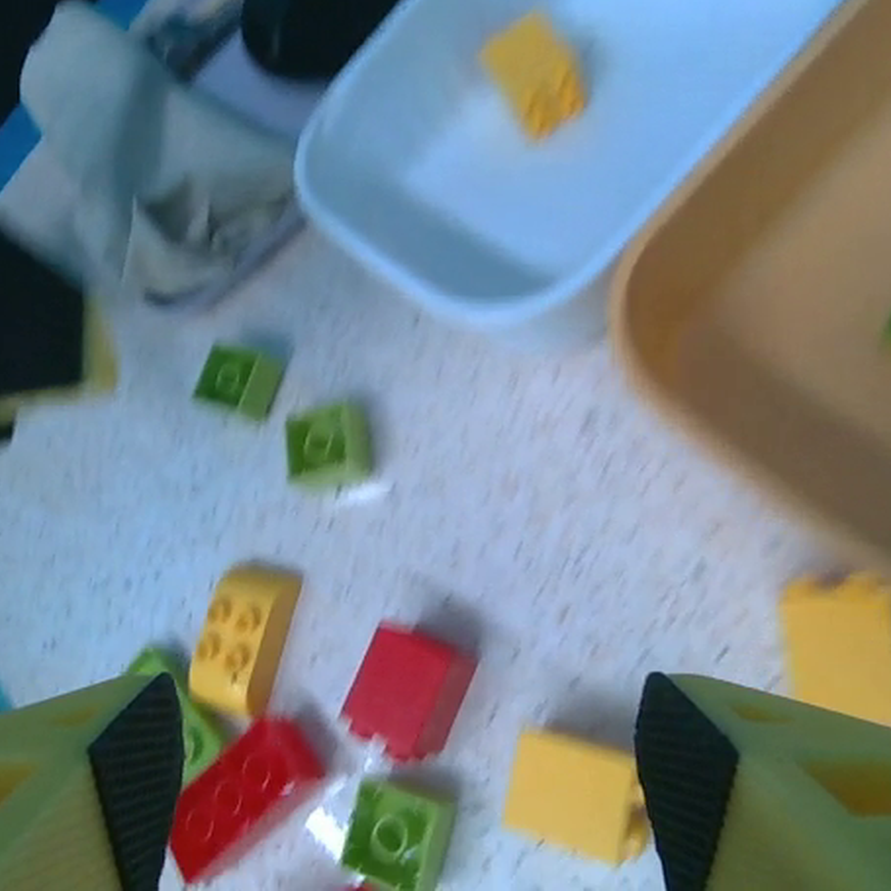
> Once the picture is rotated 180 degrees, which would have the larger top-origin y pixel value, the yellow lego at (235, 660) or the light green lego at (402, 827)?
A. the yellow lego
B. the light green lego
A
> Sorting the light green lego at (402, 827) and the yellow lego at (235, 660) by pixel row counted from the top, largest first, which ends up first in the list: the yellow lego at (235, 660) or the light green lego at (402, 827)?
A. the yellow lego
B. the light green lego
B
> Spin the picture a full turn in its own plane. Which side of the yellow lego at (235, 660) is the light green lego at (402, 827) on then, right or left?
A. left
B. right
B
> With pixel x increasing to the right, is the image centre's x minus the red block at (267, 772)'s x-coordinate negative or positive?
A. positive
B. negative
A
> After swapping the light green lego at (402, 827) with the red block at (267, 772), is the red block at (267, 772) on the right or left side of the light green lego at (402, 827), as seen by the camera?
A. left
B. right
B
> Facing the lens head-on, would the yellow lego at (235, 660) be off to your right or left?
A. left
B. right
B
